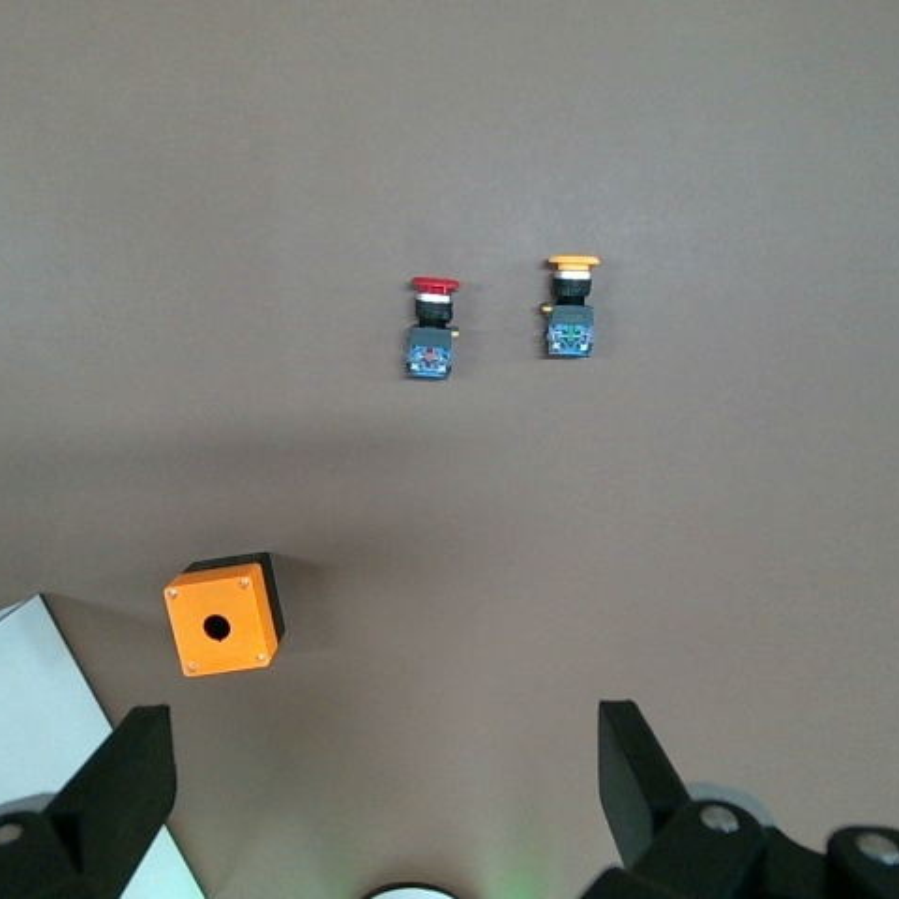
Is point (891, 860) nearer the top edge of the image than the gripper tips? No
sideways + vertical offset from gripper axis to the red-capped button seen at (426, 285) Right: 9 millimeters, up: 141 millimeters
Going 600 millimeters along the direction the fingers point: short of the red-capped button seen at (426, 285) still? No
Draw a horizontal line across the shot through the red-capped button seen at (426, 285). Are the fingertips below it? Yes
